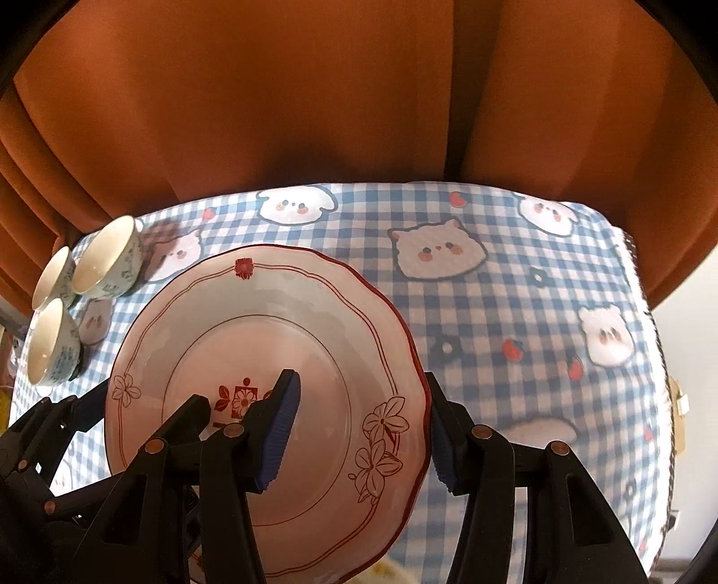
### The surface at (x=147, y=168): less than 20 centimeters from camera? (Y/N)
N

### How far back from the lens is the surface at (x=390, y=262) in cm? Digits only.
27.9

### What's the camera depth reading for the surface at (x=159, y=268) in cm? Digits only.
30.1

